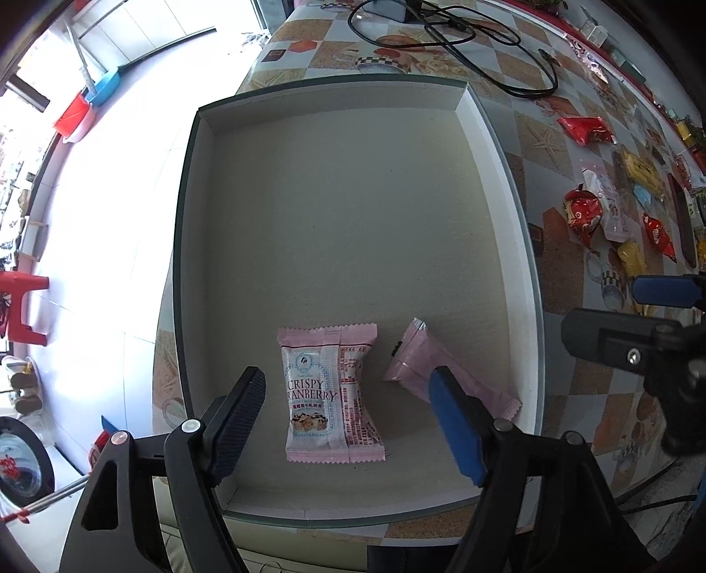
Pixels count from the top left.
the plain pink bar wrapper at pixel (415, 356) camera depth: 152 millimeters
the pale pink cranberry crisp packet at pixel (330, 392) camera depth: 142 millimeters
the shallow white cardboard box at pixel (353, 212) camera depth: 177 millimeters
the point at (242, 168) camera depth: 181 millimeters
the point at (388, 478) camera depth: 161 millimeters
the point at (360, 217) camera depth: 176 millimeters
